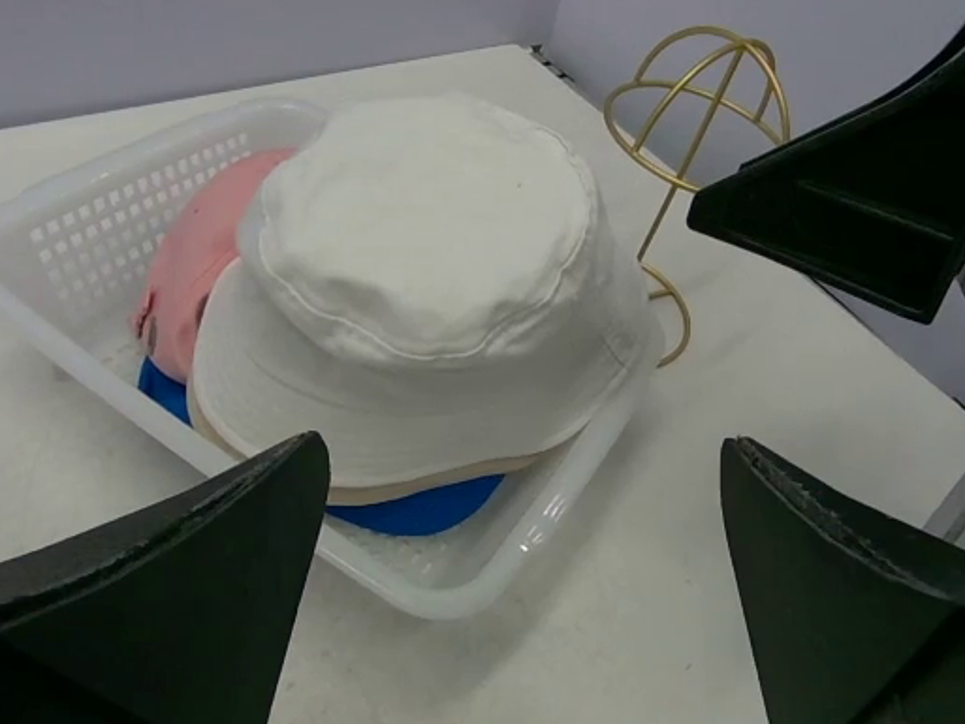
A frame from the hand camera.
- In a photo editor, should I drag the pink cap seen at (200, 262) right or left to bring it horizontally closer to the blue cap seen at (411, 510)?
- right
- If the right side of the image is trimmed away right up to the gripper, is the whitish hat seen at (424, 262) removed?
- no
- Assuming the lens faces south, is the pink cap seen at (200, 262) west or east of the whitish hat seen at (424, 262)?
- east
